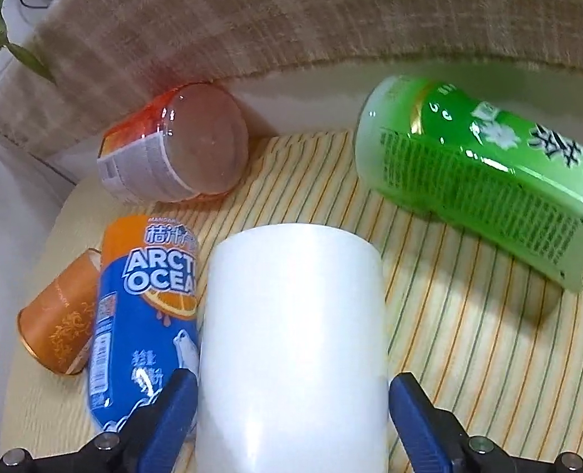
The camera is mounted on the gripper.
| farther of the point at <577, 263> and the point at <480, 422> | point at <480, 422> |
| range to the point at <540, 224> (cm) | 10.3 |
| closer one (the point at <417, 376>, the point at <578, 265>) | point at <578, 265> |
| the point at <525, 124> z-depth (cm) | 11.0 |
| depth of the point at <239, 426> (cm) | 9.3 |
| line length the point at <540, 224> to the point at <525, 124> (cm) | 4.1 |
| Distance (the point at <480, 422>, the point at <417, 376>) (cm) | 3.7 |
